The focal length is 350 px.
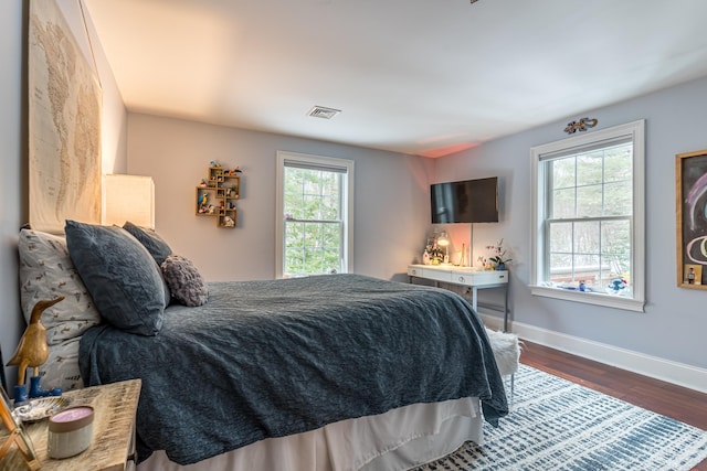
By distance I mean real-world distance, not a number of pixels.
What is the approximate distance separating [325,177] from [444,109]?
1769 millimetres

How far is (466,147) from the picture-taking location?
15.5ft

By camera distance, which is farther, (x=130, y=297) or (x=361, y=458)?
(x=361, y=458)

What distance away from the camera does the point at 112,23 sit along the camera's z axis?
204cm

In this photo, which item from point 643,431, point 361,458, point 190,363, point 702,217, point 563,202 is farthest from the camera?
point 563,202

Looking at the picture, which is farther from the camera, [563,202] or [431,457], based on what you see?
[563,202]

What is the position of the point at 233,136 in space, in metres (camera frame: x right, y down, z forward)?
(-1.33, -1.11, 3.89)

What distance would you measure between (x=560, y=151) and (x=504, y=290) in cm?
170

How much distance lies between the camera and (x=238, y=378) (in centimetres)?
127

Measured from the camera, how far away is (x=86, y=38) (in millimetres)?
1933

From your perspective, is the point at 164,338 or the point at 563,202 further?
the point at 563,202

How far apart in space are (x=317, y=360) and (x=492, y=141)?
391cm

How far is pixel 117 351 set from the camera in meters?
1.14

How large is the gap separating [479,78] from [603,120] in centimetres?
150

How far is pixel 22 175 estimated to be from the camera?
1168mm

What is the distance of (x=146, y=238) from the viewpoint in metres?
1.91

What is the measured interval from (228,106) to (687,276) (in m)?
4.14

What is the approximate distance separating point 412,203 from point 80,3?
4076mm

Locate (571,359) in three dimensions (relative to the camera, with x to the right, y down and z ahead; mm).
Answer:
(2097, 1189, 3363)

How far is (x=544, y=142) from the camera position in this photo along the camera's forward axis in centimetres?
381

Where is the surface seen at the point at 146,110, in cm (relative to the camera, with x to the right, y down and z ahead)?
(-201, -121, 339)

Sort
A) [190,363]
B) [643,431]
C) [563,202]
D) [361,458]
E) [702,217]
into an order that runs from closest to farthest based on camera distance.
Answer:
[190,363] → [361,458] → [643,431] → [702,217] → [563,202]

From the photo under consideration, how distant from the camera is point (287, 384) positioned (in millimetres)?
1365
